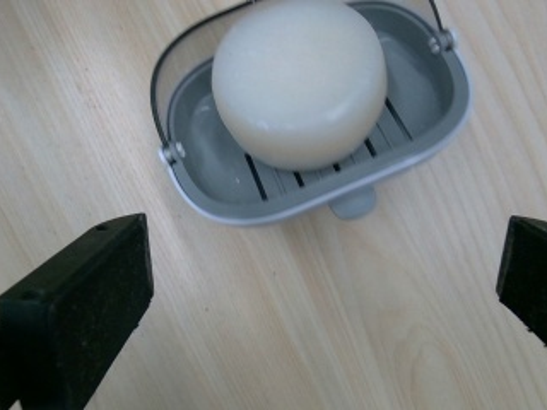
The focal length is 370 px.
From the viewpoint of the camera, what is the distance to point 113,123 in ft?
0.647

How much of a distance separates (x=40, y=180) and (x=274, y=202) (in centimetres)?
13.0

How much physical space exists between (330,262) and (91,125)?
0.147 metres

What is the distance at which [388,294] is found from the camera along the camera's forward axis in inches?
8.19

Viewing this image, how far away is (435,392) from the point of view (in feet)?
0.700

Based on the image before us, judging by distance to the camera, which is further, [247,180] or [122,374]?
[122,374]

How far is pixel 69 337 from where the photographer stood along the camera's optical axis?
62 millimetres

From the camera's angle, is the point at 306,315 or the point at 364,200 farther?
the point at 306,315

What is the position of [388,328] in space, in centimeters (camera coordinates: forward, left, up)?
(21.0, -6.6, -7.1)

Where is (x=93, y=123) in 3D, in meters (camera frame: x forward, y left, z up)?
(0.197, 0.094, 0.042)

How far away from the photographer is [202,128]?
188mm

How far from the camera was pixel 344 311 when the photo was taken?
0.209 m

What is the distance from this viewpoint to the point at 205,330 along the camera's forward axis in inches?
8.22

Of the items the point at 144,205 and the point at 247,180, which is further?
the point at 144,205

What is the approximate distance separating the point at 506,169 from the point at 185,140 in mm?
175

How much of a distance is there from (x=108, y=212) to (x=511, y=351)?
9.60 inches

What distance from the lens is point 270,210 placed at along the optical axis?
160 millimetres

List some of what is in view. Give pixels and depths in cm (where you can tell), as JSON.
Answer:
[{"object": "grey slatted plastic dish", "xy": [431, 111], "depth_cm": 18.2}, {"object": "round white soap bar", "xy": [299, 81]}]
